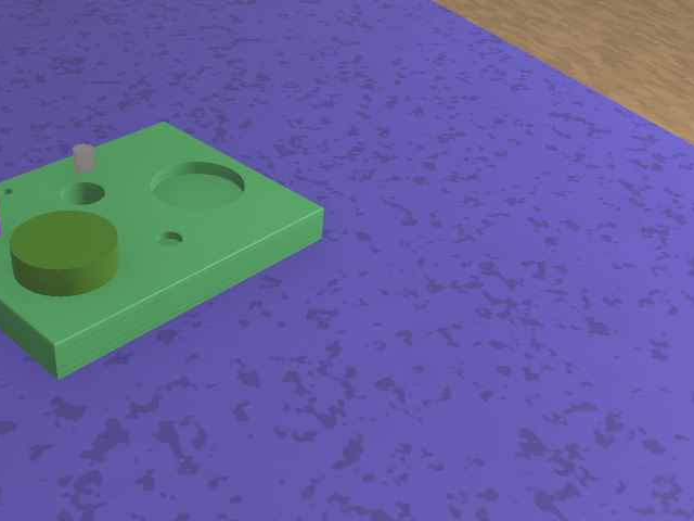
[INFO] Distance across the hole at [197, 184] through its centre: 5 centimetres
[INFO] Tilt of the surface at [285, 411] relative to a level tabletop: 0°
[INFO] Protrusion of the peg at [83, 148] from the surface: 1 centimetre
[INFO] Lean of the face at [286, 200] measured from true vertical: 90°
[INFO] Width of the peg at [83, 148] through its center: 1 centimetre
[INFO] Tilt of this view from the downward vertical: 56°
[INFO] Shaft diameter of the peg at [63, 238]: 5 centimetres
